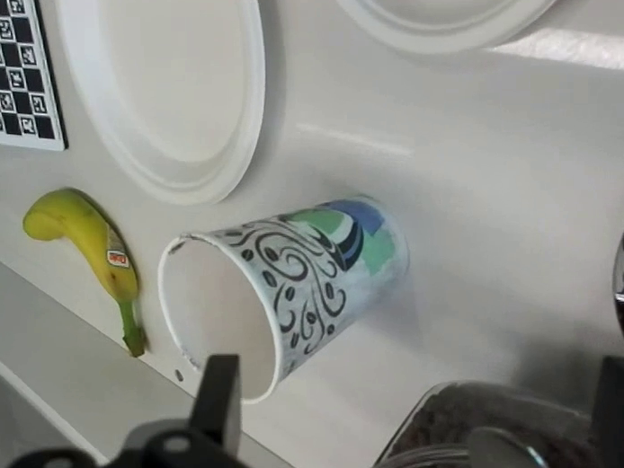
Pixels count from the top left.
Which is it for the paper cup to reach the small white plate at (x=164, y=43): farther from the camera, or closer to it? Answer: Farther
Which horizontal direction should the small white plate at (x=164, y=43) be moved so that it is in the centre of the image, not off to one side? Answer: Right
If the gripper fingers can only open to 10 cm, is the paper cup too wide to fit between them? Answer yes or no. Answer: No
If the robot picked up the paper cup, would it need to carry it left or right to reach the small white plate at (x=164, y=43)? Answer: Left
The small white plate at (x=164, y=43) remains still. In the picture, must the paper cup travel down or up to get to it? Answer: Up
